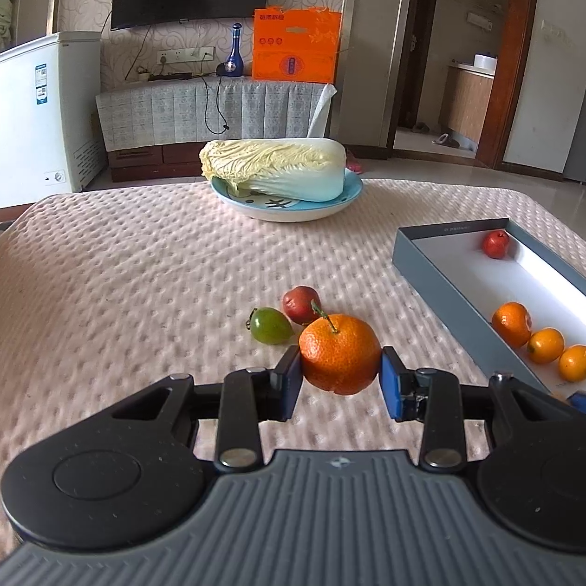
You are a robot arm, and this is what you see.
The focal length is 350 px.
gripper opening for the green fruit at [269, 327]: 3 centimetres
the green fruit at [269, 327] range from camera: 25 centimetres
